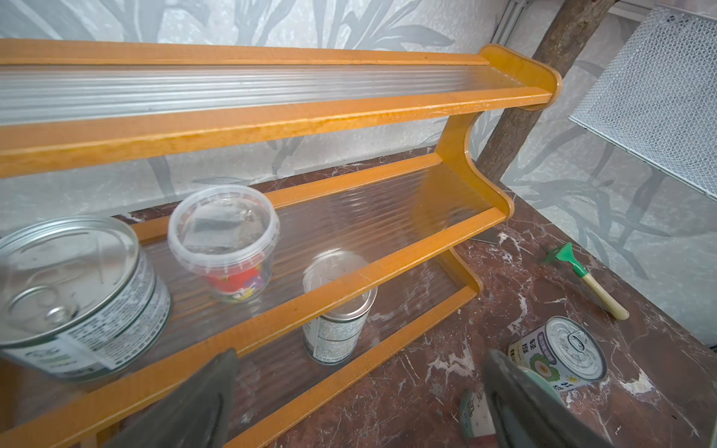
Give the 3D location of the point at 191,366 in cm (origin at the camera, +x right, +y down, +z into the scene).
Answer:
(-11.0, 8.9, 16.7)

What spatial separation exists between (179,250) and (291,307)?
0.090 meters

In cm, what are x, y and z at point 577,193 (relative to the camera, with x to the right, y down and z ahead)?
(55.5, -7.0, 63.2)

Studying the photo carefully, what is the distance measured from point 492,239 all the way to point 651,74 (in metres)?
0.397

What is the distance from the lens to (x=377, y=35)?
0.505 metres

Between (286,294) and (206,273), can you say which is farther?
(286,294)

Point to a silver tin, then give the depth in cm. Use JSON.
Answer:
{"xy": [77, 295], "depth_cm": 13.2}

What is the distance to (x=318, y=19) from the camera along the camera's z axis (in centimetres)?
43.1

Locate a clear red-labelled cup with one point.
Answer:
(228, 244)

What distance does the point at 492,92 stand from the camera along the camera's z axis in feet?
0.744

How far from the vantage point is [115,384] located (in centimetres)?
15.3

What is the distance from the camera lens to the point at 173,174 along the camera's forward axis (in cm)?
46.1

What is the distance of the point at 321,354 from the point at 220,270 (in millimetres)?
184

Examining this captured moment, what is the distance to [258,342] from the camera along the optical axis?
0.606 feet

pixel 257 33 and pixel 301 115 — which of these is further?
pixel 257 33

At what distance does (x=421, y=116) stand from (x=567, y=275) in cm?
54.6

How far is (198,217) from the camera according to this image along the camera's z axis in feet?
0.579

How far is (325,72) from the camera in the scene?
19.6 cm

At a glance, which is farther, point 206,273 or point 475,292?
point 475,292
